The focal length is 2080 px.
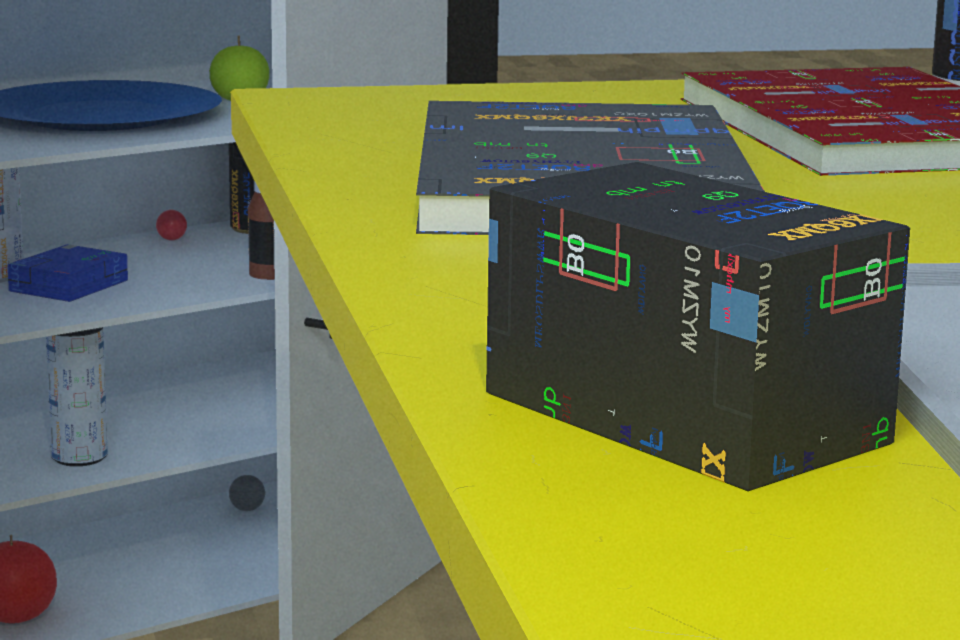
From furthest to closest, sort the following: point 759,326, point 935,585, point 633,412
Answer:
point 633,412 > point 759,326 > point 935,585

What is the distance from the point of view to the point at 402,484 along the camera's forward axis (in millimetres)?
2063

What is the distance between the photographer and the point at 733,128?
3.858 feet

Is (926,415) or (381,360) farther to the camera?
(381,360)

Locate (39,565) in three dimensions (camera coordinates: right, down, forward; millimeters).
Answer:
(-417, 233, 1974)

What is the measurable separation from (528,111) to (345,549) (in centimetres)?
93.4

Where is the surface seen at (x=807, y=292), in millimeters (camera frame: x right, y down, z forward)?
(98, -8, 622)

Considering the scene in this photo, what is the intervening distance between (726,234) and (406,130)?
0.54 m

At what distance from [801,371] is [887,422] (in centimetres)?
5.1

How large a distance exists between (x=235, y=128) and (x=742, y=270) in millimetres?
691

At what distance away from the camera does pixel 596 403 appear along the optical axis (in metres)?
0.67

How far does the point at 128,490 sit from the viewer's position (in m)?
2.26

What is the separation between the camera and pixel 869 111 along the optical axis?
1.14 metres

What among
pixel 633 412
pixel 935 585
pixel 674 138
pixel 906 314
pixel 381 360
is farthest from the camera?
pixel 674 138

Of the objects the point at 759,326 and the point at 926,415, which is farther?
the point at 926,415

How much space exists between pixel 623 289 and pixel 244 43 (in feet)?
5.31

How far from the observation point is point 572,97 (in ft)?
4.15

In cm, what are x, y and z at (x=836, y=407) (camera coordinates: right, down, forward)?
(11.0, 2.7, 64.4)

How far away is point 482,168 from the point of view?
38.36 inches

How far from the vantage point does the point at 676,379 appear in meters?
0.64

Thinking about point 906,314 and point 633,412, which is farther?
point 906,314

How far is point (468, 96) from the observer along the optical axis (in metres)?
1.26

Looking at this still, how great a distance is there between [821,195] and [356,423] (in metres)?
1.00
